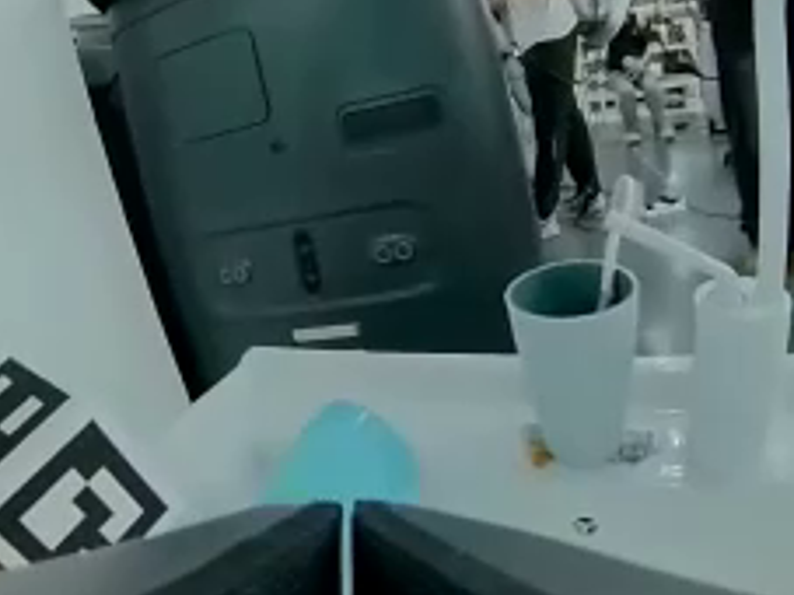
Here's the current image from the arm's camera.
Would a ruler show the cup at column 571, row 358 as wider than 0.05 metres? Return a boolean.
True

From this vantage point, how far off is the cup at column 571, row 358? Answer in a sentence.
From the lens, the cup at column 571, row 358 is about 0.293 metres away.

